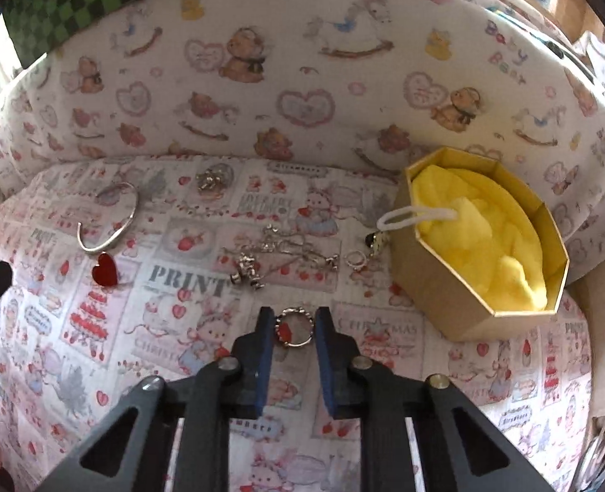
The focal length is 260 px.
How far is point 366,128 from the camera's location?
14.8 cm

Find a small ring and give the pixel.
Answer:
(295,327)

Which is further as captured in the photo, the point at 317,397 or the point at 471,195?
the point at 471,195

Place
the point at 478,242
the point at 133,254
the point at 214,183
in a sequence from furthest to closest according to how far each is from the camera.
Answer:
1. the point at 214,183
2. the point at 133,254
3. the point at 478,242

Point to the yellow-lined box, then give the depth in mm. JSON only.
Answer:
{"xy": [479, 243], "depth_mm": 95}

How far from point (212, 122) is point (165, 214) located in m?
0.074

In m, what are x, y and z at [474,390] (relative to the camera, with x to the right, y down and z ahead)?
(0.097, 0.080, 0.101)

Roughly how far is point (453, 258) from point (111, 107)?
254 mm

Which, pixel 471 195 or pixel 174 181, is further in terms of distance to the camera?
pixel 174 181

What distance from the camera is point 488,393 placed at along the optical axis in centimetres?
9.9

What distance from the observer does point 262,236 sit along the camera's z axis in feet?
0.497

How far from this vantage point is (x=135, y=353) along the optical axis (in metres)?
0.112

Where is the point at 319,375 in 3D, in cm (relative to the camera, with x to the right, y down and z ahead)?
(0.8, 6.3, 11.3)

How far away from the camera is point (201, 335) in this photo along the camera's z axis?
0.393 ft

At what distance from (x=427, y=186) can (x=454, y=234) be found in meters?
0.049

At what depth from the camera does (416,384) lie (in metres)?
0.069

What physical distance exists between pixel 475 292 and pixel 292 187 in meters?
0.129

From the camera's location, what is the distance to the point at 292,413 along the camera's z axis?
102mm

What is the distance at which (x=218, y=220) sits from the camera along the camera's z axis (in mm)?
157
